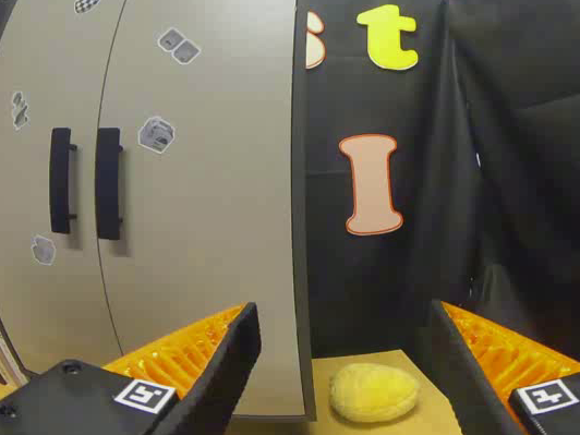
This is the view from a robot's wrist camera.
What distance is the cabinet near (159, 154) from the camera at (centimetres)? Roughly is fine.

Approx. 40 cm

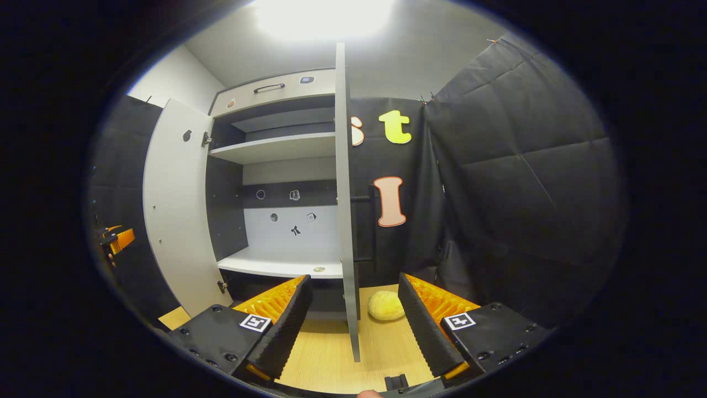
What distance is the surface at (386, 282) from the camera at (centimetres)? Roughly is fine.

Approx. 100 cm

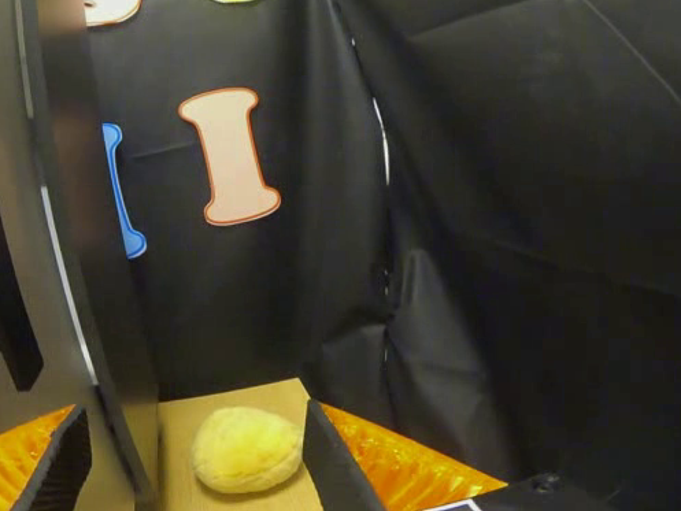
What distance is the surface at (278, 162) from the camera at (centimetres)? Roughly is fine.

Approx. 92 cm

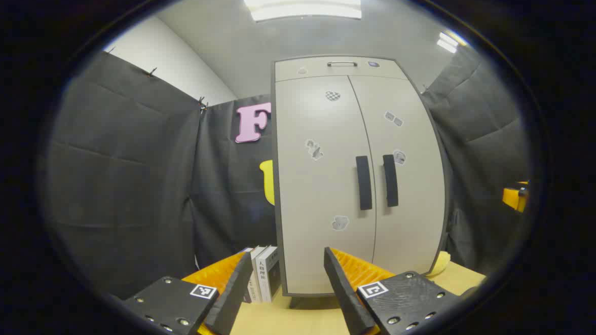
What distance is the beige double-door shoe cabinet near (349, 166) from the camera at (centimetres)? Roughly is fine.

Approx. 41 cm

